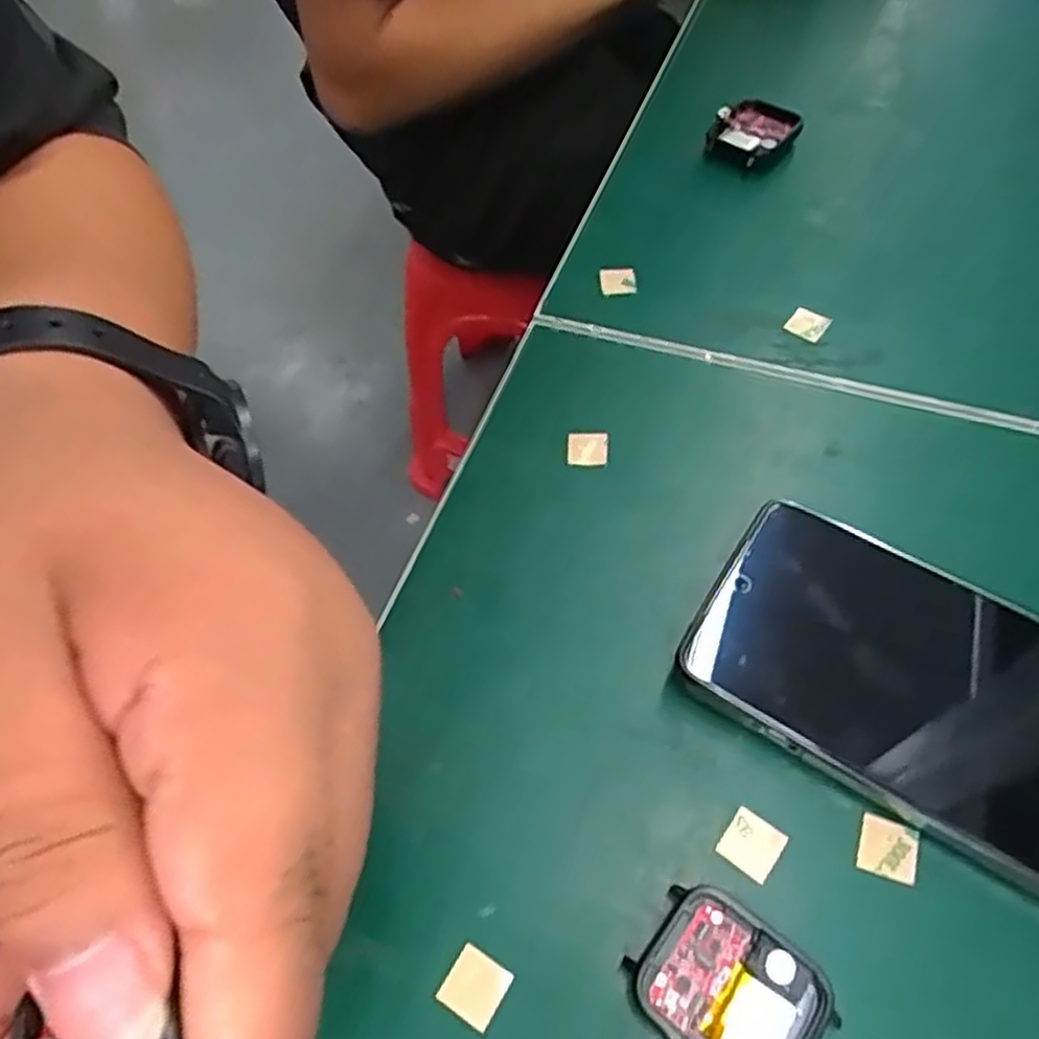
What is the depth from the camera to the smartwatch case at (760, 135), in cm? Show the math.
Edge pixels: (705, 135), (799, 135)
Real size across the view ≈ 4.8 cm
Size in pixels = 799 - 705 = 94 px
Focal length ≈ 790 px
Distance = focal length × real size / size in pixels = 790 × 4.8 / 94 = 40.3 cm
